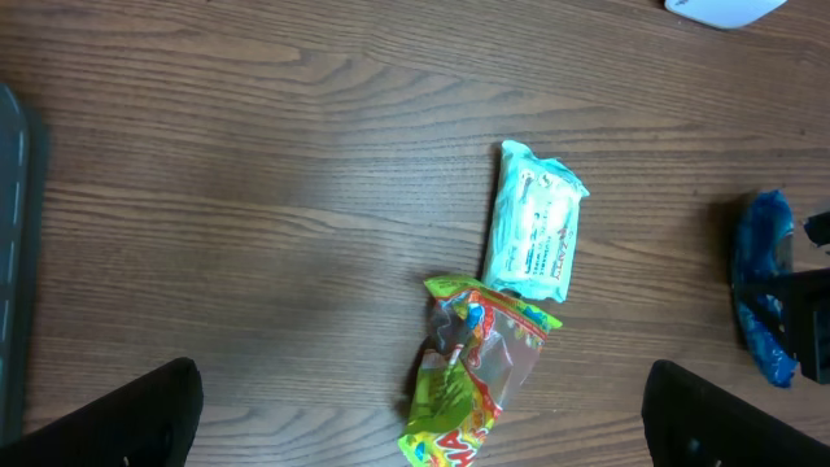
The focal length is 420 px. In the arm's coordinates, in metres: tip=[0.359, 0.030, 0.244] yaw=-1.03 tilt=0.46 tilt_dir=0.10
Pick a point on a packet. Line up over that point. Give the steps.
Packet: at (532, 247)
Where the gripper would land: (351, 264)
Offset right in the image ≈ 0.143 m
Offset up in the image ≈ 0.015 m
Image right, in the arm's axes = (cos(yaw), sin(yaw)) = (cos(-1.03), sin(-1.03)) = (0.515, -0.857)
Image up, in the arm's axes = (-sin(yaw), cos(yaw)) = (0.857, 0.515)
Move = offset right × image right + offset up × image up = 0.143 × (0.515, -0.857) + 0.015 × (0.857, 0.515) = (0.087, -0.115) m
Goal = tip + move = (0.359, 0.030) + (0.087, -0.115) = (0.446, -0.085) m
Length of the move = √(0.087² + (-0.115)²) = 0.144 m
Lined up already (within 0.02 m)? 0.144 ≥ 0.02, so no
